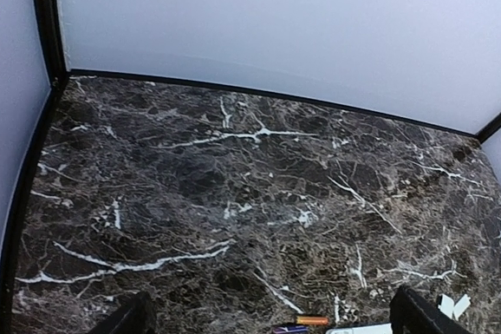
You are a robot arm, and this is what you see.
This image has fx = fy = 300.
[request] From the gripper's perspective, how far above or below its aim is the dark purple battery, in cm?
[reply] 24.7 cm down
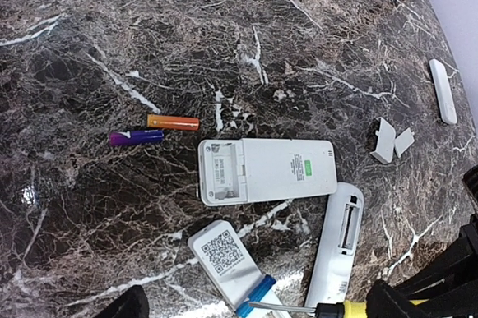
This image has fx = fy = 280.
[request] From the gripper's perspective, how far above or below its aim is the yellow-handled screwdriver, in cm?
[reply] 7.7 cm down
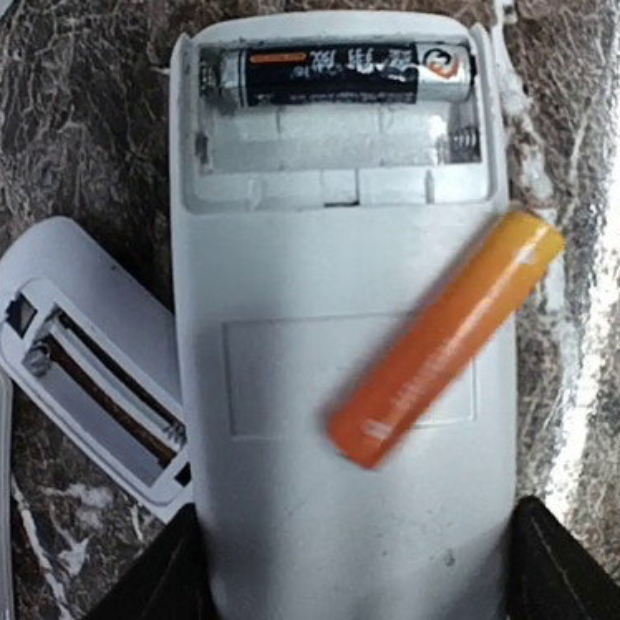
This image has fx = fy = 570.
[request] From the gripper's perspective, how far above or below its aim is the orange battery near (504, 269), in cm?
[reply] 4.9 cm up
